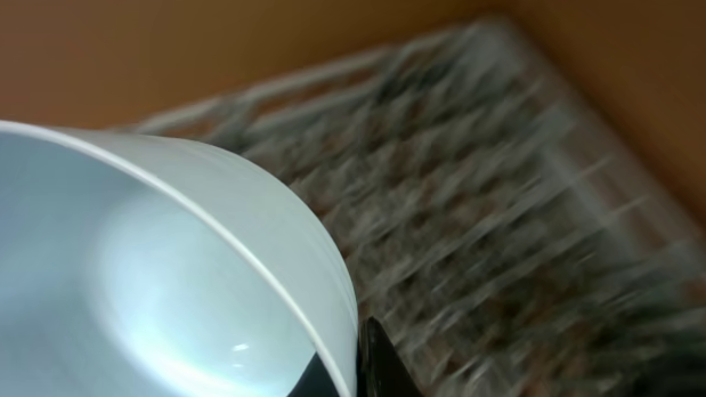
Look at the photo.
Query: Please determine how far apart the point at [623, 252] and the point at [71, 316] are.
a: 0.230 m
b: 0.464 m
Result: b
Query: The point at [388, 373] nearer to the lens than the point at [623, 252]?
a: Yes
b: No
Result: a
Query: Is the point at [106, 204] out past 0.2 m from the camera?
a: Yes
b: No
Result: b
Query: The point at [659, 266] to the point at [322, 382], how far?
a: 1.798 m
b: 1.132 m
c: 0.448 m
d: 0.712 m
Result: c
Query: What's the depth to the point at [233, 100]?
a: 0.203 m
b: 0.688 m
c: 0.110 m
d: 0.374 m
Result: d
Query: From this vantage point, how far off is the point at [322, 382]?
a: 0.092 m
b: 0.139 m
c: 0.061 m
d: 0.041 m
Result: c
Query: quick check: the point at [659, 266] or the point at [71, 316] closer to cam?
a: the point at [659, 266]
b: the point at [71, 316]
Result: b
